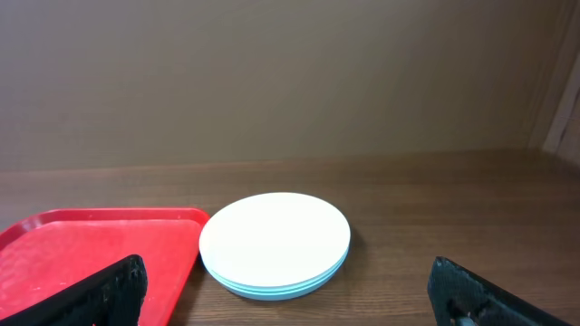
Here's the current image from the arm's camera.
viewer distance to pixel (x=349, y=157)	61.7 cm
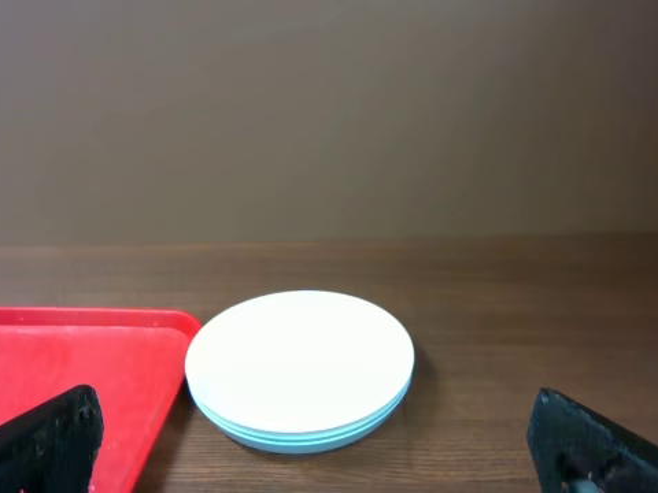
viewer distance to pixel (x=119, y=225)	62.0 cm
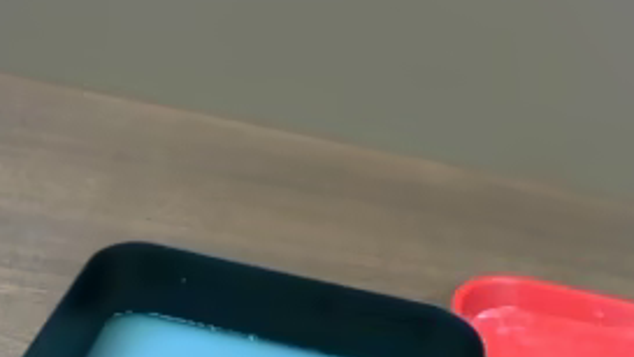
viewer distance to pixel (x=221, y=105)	62.5 cm
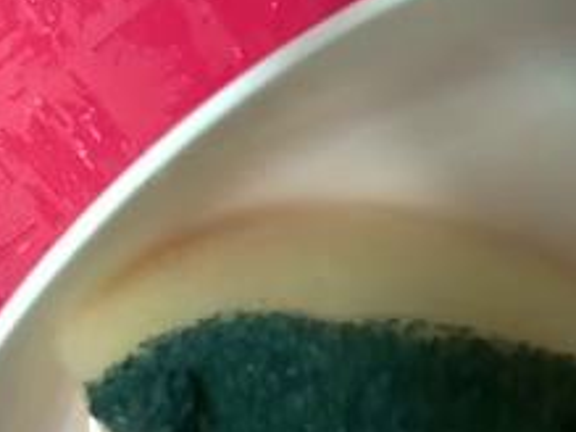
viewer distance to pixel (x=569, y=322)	9.1 cm
